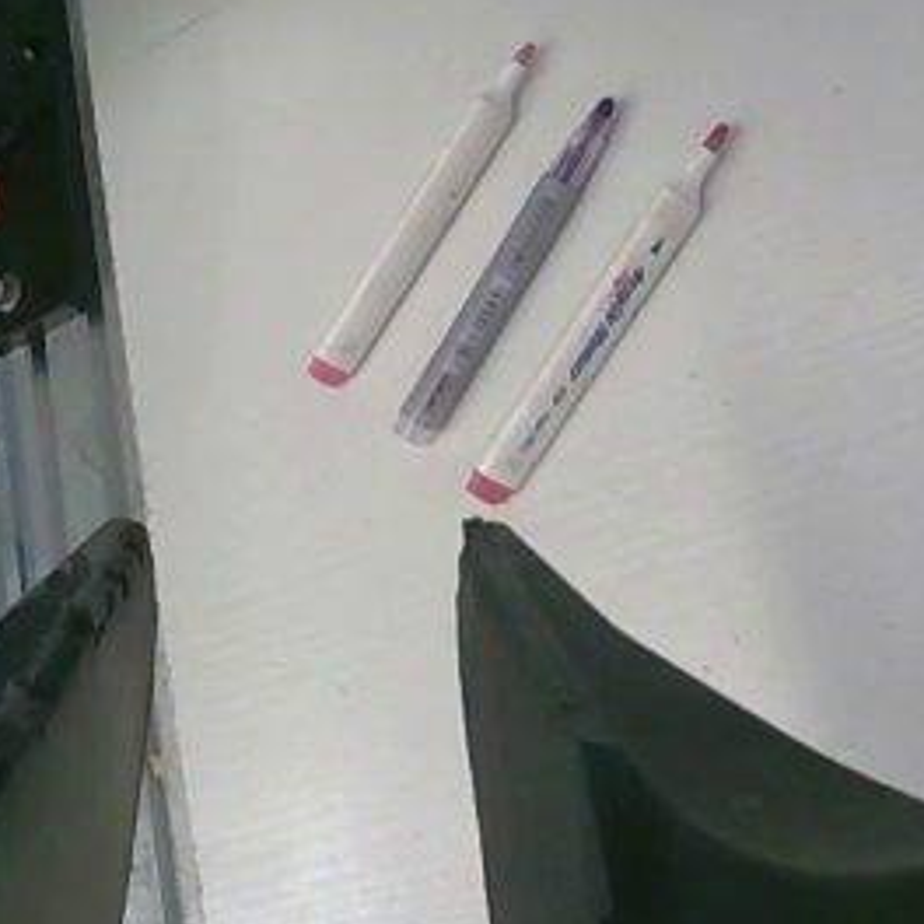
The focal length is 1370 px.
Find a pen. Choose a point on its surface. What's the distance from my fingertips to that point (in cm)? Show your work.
Where the fingertips would meet: at (307, 549), depth: about 14.9 cm
Pen: at (561, 187), depth: about 35.7 cm
Ahead = object depth - fingertip depth = 35.7 - 14.9 = 20.8 cm
Right of the fingertips: about 6.5 cm
Down from the fingertips: about -7.0 cm
Distance = sqrt(ahead^2 + right^2 + down^2) = sqrt(20.8^2 + 6.5^2 + (-7.0)^2) = 22.9 cm
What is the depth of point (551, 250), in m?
0.365
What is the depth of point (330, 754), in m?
0.377
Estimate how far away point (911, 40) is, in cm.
31.7
